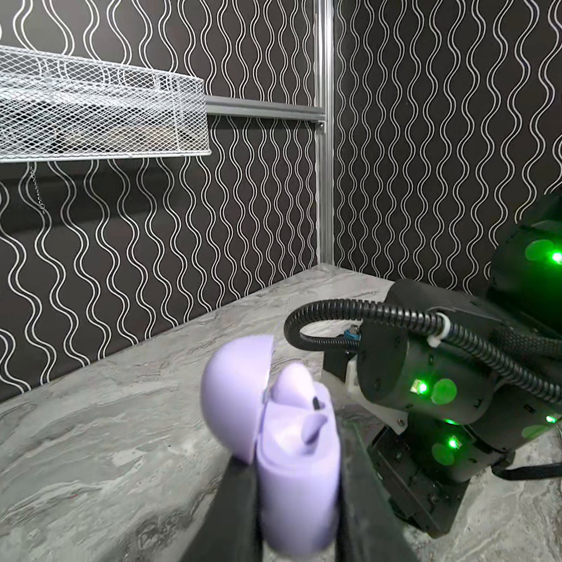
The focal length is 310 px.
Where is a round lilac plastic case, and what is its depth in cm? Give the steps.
Location: (275, 428)
Endpoints: (244, 461), (334, 416)
Size in pixels = √((334 − 244)² + (461 − 416)²) = 101 px
True size ≈ 2.2 cm
Depth = focal length × true size / size in pixels = 310 × 2.2 / 101 = 6.8 cm
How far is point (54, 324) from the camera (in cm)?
51.1
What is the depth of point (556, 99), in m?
0.55
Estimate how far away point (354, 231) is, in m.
0.92
